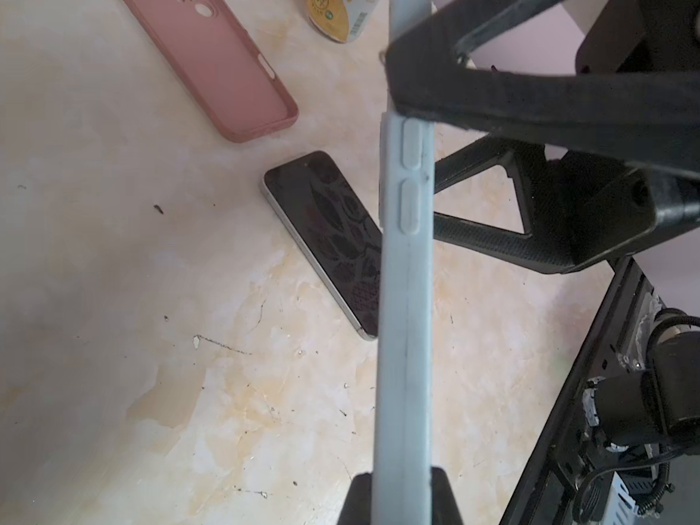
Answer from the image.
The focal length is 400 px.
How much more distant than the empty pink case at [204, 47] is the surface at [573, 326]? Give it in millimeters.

About 115 mm.

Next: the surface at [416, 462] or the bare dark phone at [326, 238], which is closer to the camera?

The surface at [416, 462].

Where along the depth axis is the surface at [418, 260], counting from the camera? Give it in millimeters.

About 81 mm.

